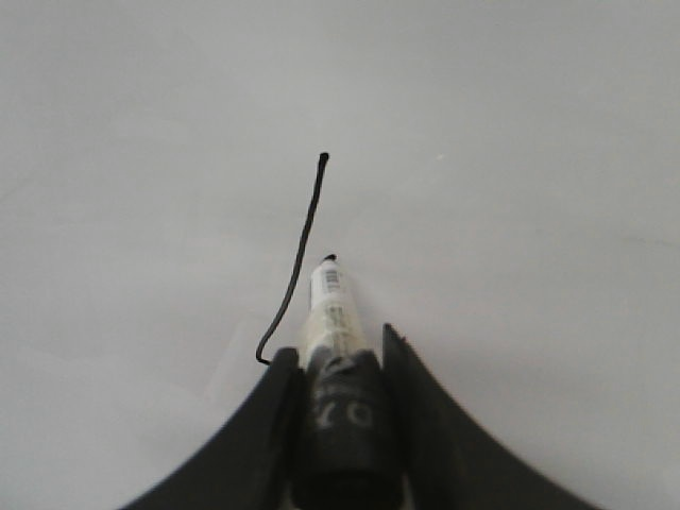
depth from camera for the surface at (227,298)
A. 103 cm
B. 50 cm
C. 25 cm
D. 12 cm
C. 25 cm
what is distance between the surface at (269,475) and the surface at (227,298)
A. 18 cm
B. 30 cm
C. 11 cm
A. 18 cm
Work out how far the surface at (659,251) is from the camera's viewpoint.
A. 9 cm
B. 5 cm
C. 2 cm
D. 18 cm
D. 18 cm
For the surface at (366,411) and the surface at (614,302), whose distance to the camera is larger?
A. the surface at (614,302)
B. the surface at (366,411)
A. the surface at (614,302)
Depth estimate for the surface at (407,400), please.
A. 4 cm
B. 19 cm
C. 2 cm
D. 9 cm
D. 9 cm
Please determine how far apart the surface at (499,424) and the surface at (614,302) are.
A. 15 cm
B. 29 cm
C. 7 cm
C. 7 cm
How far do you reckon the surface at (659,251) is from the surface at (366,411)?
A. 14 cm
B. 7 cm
A. 14 cm
